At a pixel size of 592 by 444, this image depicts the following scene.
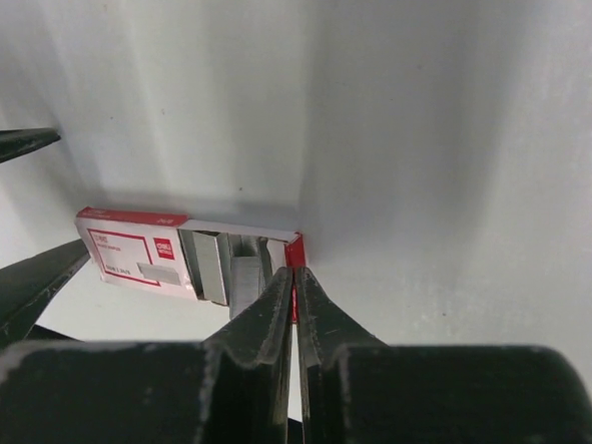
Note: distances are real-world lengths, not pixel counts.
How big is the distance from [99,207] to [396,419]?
189 millimetres

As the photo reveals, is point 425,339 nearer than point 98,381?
No

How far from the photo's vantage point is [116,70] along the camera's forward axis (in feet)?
0.47

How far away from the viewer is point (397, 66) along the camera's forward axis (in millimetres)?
101

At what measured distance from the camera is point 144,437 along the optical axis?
0.03 metres

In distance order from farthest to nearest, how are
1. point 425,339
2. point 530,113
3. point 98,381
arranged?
point 425,339
point 530,113
point 98,381

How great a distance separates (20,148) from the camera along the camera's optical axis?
0.15 meters

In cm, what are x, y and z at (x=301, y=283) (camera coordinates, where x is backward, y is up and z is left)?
(-12.1, -1.9, -0.2)

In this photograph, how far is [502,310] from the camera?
11.7 centimetres

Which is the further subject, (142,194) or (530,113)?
(142,194)

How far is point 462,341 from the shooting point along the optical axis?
12.9 centimetres

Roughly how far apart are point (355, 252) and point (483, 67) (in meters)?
0.07

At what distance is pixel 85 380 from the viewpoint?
3.2 cm

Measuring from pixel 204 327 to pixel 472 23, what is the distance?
167mm

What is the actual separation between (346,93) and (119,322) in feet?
0.64

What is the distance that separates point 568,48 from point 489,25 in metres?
0.02

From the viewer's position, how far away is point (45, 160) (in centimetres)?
19.2

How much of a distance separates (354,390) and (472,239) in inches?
3.66

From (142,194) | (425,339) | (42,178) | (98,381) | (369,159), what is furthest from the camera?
(42,178)

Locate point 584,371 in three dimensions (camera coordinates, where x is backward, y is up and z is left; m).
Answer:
(-0.114, -0.044, -0.086)

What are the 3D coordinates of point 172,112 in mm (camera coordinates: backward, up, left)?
(-141, 39, 44)

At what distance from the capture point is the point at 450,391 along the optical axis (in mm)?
32

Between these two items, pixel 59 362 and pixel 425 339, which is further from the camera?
pixel 425 339
